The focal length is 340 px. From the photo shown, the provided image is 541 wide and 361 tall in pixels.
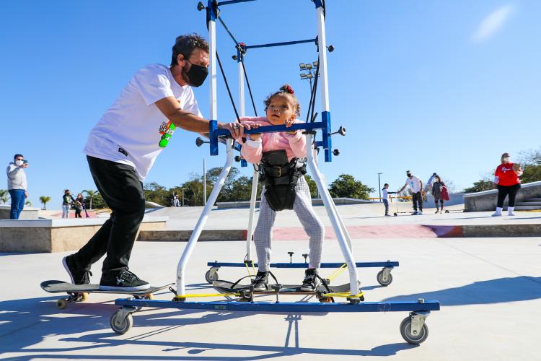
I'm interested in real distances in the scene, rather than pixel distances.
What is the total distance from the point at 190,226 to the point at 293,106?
8461 millimetres

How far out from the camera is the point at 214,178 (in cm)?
6681

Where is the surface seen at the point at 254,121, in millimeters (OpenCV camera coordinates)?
(-120, -456, 2611)

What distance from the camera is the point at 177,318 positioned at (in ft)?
7.22

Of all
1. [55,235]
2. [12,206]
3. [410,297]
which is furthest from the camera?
[12,206]

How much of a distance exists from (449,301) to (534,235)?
5.01 m

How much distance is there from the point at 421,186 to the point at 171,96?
13.7 metres

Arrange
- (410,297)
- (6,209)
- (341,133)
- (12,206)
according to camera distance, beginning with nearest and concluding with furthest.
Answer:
(341,133) → (410,297) → (12,206) → (6,209)

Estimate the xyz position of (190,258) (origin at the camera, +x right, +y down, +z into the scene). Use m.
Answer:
(-1.14, 1.11, 4.80)

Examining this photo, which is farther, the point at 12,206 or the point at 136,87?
the point at 12,206

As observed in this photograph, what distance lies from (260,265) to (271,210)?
0.42 m

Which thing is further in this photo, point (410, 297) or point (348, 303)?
point (410, 297)

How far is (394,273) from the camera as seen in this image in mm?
3395

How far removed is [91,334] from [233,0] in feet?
7.80

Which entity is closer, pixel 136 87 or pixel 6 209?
pixel 136 87

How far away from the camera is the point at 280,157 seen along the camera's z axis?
251cm

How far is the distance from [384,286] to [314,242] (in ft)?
2.99

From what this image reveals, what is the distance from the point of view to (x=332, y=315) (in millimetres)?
2195

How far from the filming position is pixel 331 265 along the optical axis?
10.2 feet

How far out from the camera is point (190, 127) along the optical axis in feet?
6.84

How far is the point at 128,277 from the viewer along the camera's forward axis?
2.34 metres

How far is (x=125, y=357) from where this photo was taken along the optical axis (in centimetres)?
156

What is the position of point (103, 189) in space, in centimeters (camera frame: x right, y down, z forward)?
(-117, 6, 237)
